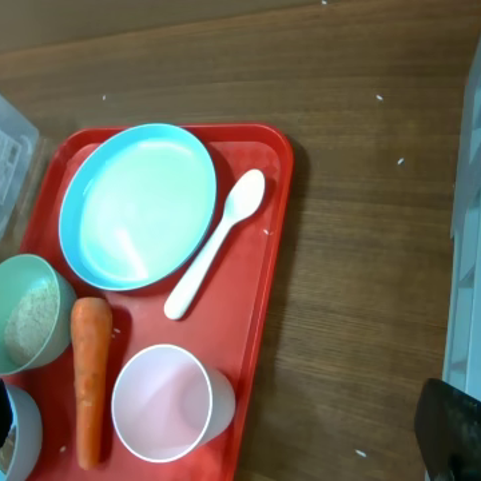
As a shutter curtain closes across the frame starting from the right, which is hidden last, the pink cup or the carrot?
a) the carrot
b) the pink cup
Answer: a
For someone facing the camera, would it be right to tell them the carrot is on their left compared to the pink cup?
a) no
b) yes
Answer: a
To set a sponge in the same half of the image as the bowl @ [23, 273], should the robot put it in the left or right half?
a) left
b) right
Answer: a
